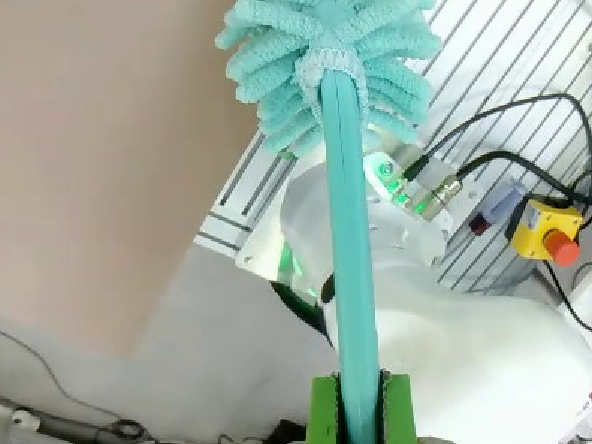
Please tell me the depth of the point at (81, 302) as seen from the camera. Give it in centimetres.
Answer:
50.6 centimetres
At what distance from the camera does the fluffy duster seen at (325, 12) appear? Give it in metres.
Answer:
0.158 metres
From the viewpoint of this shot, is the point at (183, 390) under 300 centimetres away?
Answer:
yes
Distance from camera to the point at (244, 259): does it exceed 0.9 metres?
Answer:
no
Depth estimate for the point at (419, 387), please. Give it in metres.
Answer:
0.350 metres
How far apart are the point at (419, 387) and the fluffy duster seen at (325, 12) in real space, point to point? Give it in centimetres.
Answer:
27.2 centimetres
